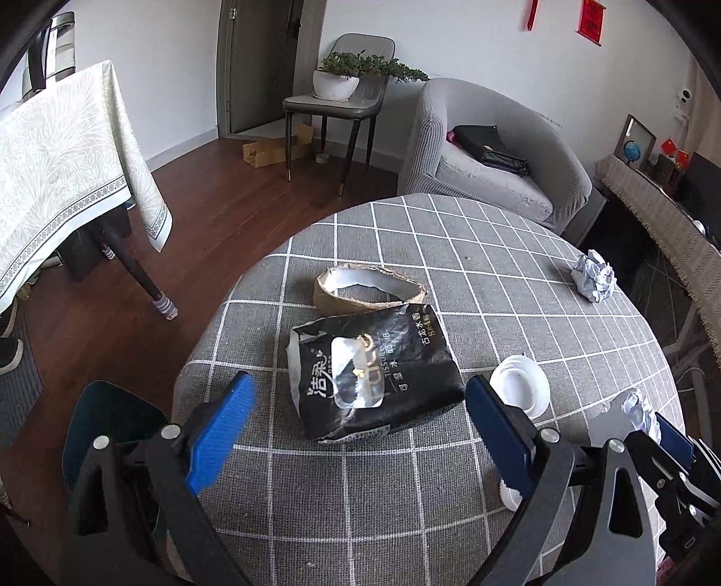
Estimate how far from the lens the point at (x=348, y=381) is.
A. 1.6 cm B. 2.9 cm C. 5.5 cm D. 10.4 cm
D
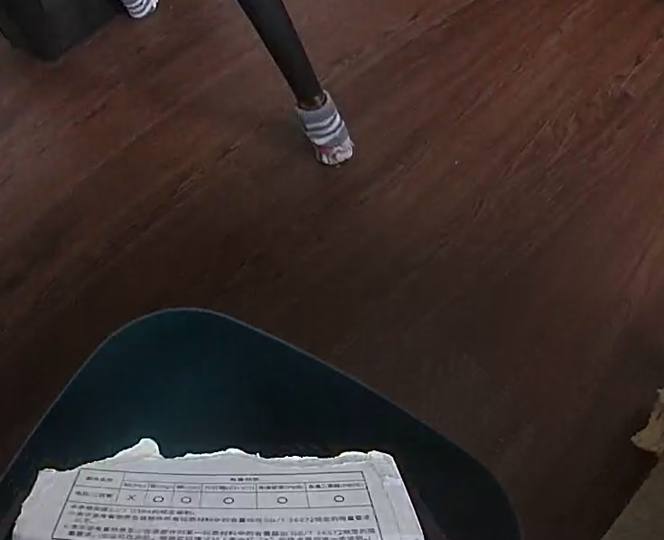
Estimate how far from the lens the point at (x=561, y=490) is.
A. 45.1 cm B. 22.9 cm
A
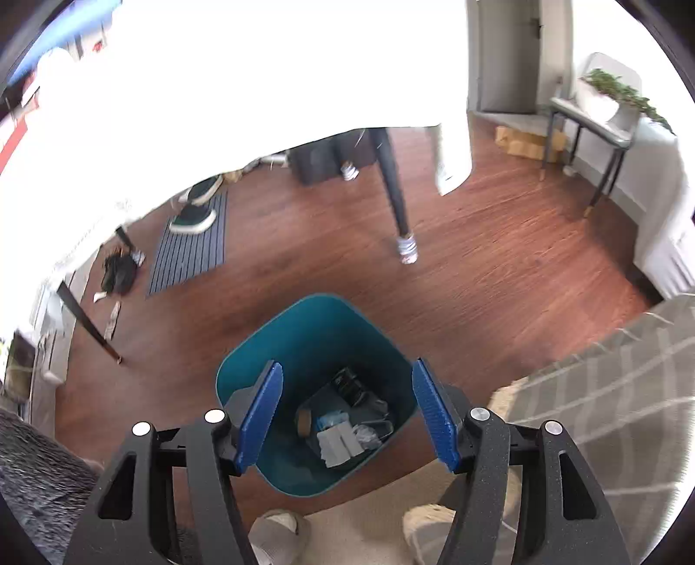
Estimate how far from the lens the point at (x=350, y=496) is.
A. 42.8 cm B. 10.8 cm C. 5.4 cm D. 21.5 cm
A
